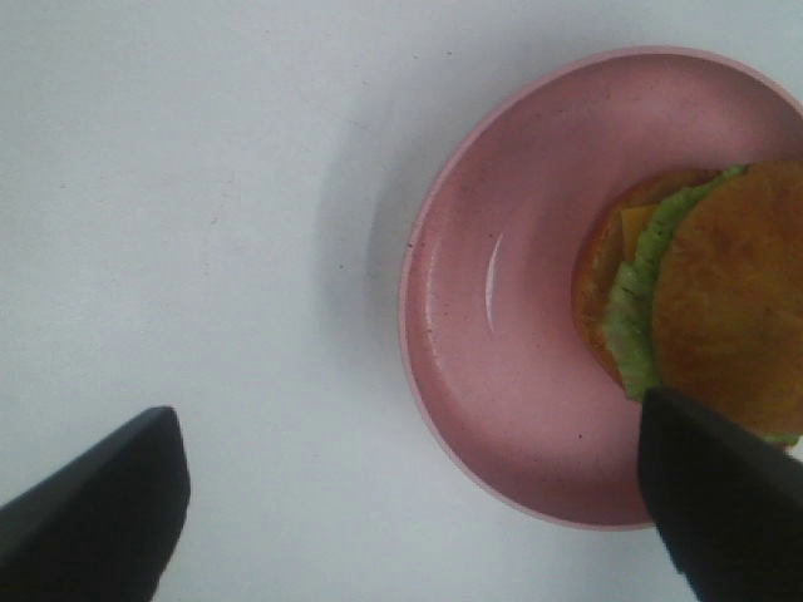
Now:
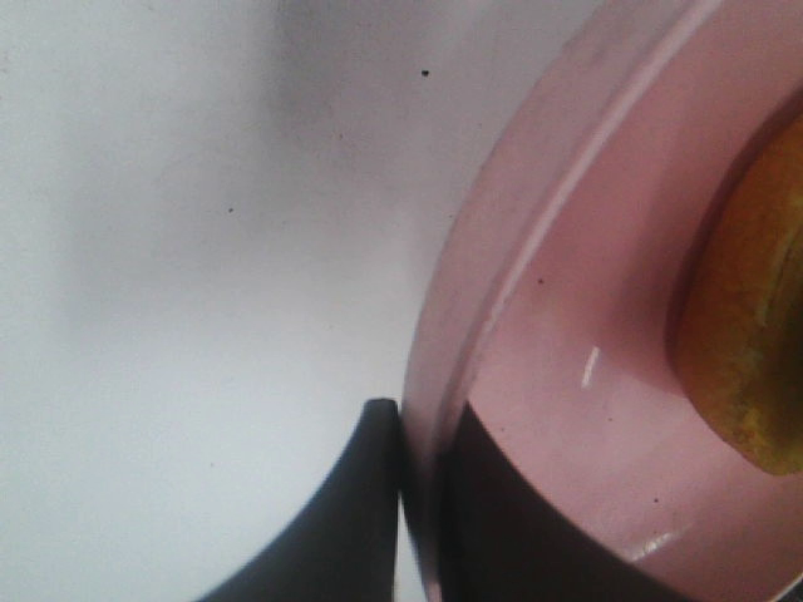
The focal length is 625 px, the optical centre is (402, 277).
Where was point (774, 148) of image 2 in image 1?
[672, 233]
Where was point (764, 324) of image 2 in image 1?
[668, 341]
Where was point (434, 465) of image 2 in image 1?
on the gripper
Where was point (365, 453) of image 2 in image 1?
on the gripper
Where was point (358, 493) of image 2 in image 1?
on the gripper
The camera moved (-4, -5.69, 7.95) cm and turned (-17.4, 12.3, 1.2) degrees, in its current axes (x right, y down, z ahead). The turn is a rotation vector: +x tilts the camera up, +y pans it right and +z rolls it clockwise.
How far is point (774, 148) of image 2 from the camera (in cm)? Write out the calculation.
Match in image 1: (672, 233)
Lens distortion: small
Corrected for the turn = (672, 233) rotated by (17.4, -12.3, -1.2) degrees = (533, 37)
Parallax in x = 533 - 774 = -241 px
Pixels from centre = 533 - 402 = 131 px
Depth = (focal length * move right - pixels from centre * move ahead) / parallax = (625 * (-4) - 131 * 7.95) / (-241) = (-2500 - 1041.45) / (-241) = -3541.45 / (-241) = 14.7 cm
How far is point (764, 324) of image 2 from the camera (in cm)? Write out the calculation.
Match in image 1: (668, 341)
Lens distortion: small
Corrected for the turn = (668, 341) rotated by (17.4, -12.3, -1.2) degrees = (522, 147)
Parallax in x = 522 - 764 = -242 px
Pixels from centre = 522 - 402 = 120 px
Depth = (focal length * move right - pixels from centre * move ahead) / parallax = (625 * (-4) - 120 * 7.95) / (-242) = (-2500 - 954) / (-242) = -3454 / (-242) = 14.3 cm
